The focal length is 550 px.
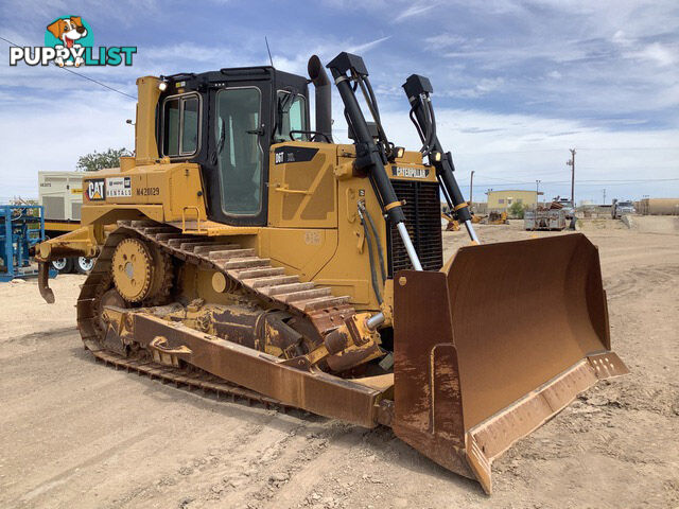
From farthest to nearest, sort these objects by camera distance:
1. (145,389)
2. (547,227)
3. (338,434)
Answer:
(547,227) > (145,389) > (338,434)

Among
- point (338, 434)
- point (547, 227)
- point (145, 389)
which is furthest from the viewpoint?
point (547, 227)

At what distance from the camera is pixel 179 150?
238 inches

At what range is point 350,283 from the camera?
16.2ft

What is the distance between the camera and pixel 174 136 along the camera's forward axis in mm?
6145

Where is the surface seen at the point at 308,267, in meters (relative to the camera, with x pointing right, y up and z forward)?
(-0.29, -0.12, 5.18)

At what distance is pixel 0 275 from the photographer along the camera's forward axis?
1352 centimetres

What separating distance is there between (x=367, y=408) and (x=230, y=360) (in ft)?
4.74

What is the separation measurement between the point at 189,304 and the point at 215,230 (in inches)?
40.2

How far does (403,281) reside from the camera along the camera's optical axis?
349cm

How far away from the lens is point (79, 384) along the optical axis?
5473mm

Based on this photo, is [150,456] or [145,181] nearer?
[150,456]

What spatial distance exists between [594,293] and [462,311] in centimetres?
211

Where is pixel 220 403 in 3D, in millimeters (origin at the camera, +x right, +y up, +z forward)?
(-1054, -1316, 4875)

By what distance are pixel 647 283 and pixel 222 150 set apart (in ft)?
34.8

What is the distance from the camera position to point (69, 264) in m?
15.9

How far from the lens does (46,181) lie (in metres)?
18.3

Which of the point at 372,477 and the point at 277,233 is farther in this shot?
the point at 277,233

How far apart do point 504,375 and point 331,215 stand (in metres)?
2.03

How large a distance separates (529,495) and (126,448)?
274cm

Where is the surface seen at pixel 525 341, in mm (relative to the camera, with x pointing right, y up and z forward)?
(1552, -730, 4602)

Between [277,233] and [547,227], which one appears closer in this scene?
[277,233]

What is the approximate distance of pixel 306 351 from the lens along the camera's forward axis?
15.2ft
